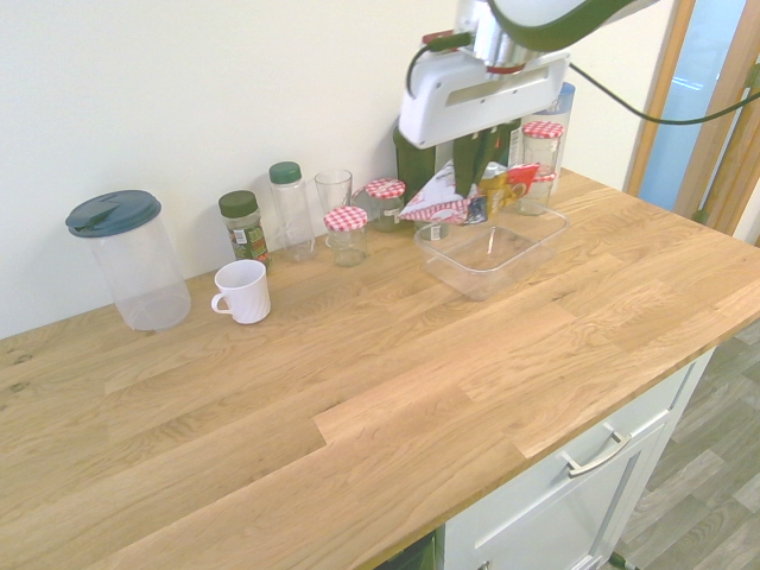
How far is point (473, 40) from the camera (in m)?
0.43
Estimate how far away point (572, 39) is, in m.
0.31
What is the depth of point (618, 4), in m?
0.28
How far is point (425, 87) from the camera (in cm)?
43.6
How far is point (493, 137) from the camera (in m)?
0.54
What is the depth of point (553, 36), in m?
0.31
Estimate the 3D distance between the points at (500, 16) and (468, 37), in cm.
12.6
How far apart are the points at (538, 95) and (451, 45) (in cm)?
14.3
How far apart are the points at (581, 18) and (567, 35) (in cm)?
1.4
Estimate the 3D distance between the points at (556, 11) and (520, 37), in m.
0.03
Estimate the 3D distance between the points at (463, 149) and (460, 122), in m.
0.06
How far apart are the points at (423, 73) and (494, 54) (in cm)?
6.7
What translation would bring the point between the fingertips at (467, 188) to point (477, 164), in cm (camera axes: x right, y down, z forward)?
0.6, -2.0, -3.7
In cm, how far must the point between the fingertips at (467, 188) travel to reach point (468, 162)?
5.1
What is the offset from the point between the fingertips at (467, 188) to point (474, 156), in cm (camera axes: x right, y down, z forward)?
-0.1, -2.6, -5.1
